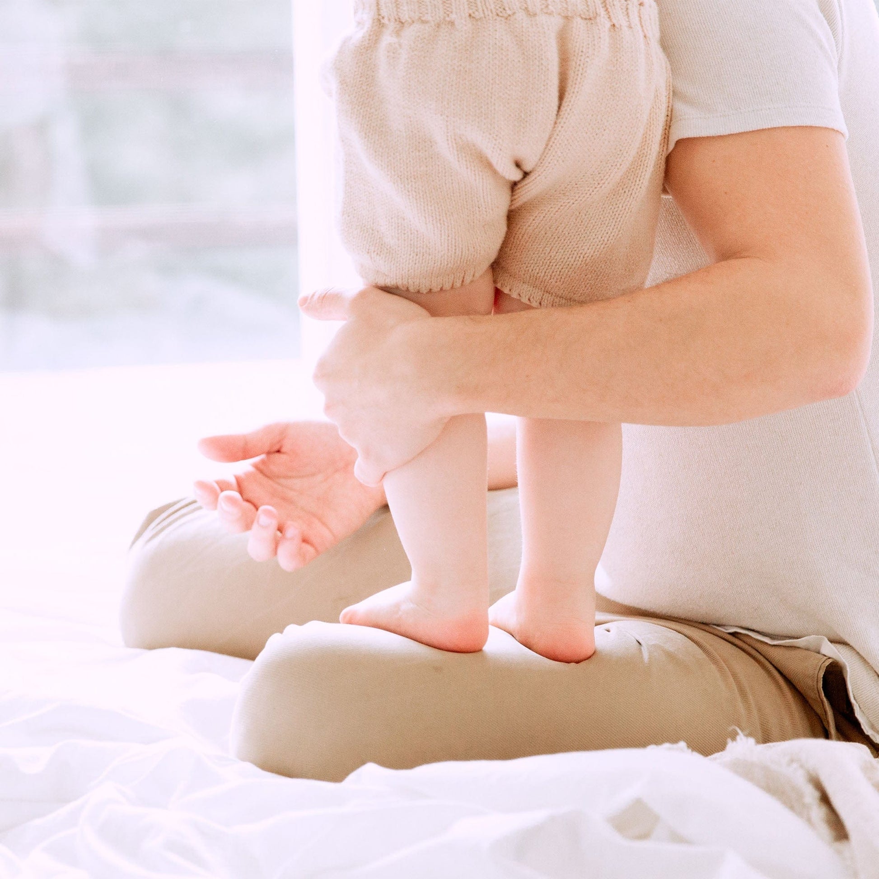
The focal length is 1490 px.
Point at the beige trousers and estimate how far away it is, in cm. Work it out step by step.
Pixel: (432, 689)
Opposite edges: (121, 610), (854, 726)
Size in the image = √((854 − 121)² + (726 − 610)²) = 742 px
Real size ≈ 50.0 cm
Depth = focal length × real size / size in the image = 1490 × 50.0 / 742 = 100.4 cm
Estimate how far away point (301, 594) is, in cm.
127.1
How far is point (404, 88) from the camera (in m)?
0.920
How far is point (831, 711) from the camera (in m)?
1.028
